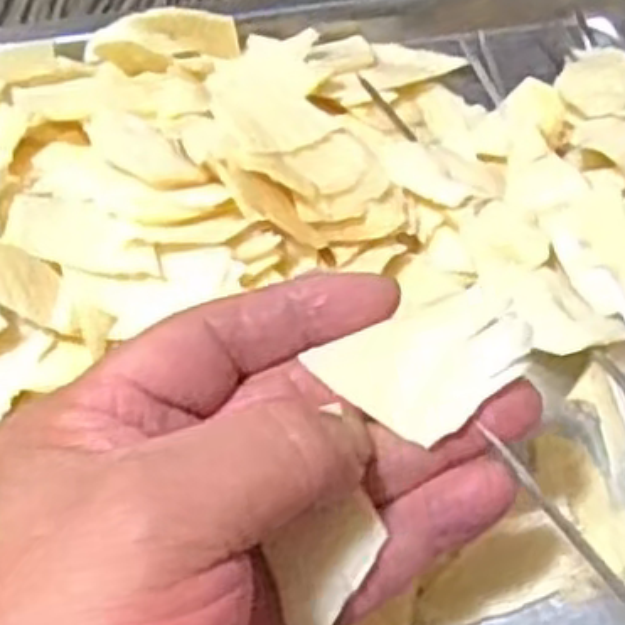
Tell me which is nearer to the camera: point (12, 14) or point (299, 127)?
point (299, 127)

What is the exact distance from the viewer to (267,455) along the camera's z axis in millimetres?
221

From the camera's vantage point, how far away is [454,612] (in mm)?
314

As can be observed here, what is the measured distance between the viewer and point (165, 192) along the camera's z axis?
33.0cm

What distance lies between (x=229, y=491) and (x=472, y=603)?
0.420 ft

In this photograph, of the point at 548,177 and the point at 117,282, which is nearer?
the point at 117,282

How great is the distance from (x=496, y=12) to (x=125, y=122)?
0.535 ft

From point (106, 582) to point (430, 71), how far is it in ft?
0.82

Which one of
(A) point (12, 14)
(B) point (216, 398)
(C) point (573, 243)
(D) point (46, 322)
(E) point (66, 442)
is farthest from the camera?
(A) point (12, 14)

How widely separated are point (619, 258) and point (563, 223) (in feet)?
0.07

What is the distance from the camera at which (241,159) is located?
333 mm

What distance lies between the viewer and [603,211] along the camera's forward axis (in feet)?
1.14

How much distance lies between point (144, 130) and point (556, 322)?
14.4 centimetres

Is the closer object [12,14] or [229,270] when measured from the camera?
[229,270]

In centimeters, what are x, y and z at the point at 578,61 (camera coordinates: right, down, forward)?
(9.5, -8.9, 37.9)

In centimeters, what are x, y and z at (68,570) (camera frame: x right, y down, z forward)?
(-4.4, 4.7, 20.5)

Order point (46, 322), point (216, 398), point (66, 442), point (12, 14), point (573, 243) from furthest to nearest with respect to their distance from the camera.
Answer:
1. point (12, 14)
2. point (573, 243)
3. point (46, 322)
4. point (216, 398)
5. point (66, 442)

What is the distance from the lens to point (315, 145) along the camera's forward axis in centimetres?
35.2

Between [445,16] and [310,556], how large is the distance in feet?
0.82

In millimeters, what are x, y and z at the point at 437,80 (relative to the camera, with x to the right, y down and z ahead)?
(46, -87, 401)

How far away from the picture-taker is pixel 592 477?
1.080 feet

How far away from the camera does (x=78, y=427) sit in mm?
241

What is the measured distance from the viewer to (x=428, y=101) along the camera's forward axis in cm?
39.6
